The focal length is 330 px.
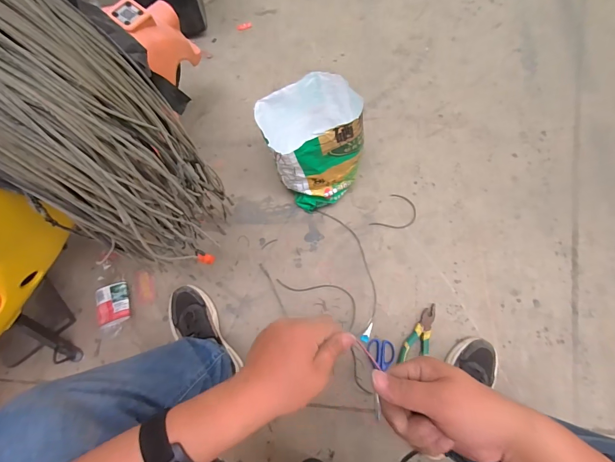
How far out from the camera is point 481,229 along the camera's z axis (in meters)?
0.901

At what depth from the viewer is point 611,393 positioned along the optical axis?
2.473ft

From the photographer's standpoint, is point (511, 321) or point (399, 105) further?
point (399, 105)

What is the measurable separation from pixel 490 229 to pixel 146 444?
0.913 metres

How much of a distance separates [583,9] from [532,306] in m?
1.204

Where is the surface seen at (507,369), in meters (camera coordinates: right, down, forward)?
(0.472, 0.326, 0.779)

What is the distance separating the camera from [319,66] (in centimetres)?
110.5

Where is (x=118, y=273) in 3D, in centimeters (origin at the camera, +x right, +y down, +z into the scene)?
(-47.4, 10.6, 82.9)

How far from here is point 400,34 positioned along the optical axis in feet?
3.788

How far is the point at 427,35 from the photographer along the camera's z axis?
3.763 ft

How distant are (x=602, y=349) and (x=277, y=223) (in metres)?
0.855

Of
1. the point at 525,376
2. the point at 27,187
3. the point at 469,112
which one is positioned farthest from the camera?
the point at 469,112

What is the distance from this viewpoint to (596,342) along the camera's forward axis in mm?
800

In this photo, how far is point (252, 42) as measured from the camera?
112.3cm

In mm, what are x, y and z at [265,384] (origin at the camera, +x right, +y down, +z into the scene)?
(-37, 134, 287)

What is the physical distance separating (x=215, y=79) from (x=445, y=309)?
96.0 cm

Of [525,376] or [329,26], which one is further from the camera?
[329,26]

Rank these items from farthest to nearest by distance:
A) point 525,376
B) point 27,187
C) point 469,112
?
point 469,112
point 525,376
point 27,187

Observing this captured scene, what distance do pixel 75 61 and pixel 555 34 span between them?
5.002 ft

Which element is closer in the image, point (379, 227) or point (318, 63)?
point (379, 227)

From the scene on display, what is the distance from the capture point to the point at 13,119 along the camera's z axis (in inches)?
12.70

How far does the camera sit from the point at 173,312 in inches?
31.07

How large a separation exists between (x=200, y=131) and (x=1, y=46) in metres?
0.686
